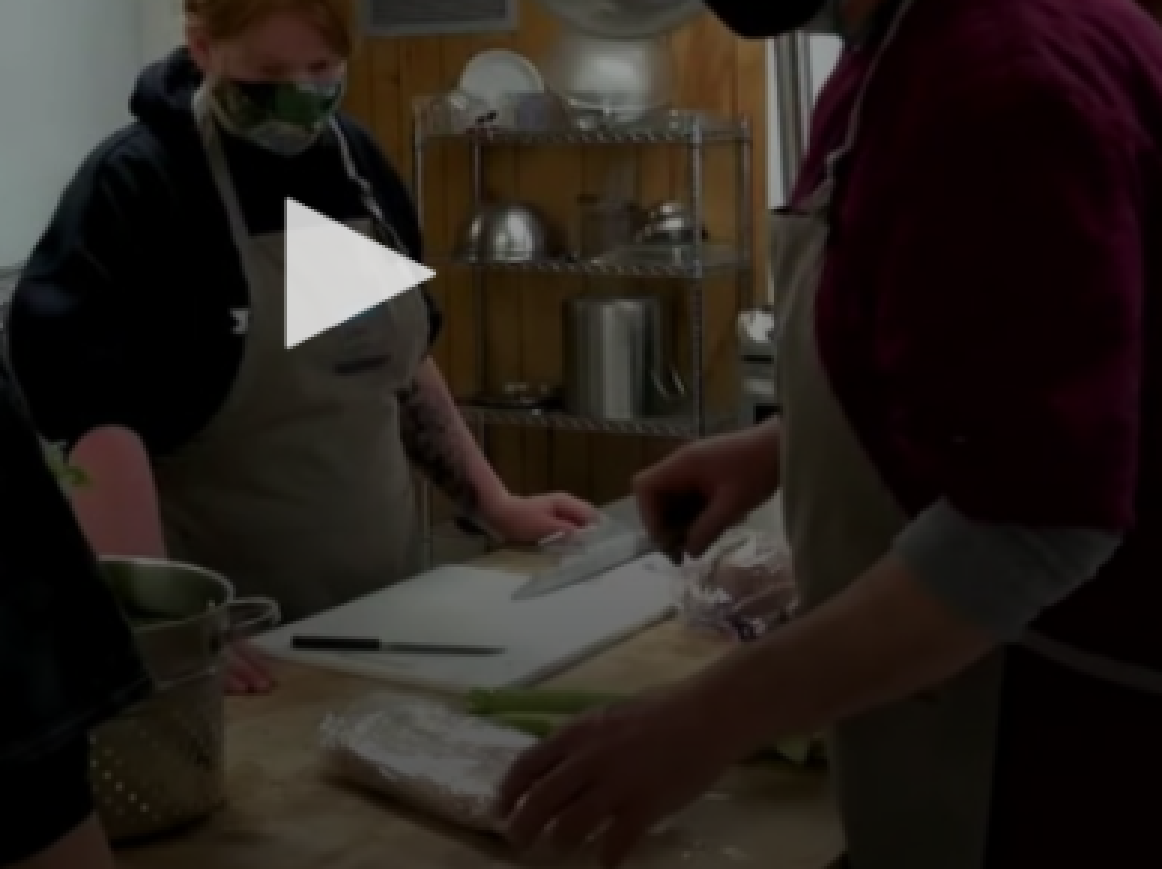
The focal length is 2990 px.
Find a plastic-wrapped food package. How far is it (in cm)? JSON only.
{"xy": [425, 757], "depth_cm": 209.2}
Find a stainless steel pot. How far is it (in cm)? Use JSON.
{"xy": [183, 703], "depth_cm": 203.7}
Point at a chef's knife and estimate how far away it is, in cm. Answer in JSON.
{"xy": [386, 646], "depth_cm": 246.6}
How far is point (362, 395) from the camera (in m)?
2.937
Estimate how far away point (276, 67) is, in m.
2.814
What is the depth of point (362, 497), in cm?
292.6
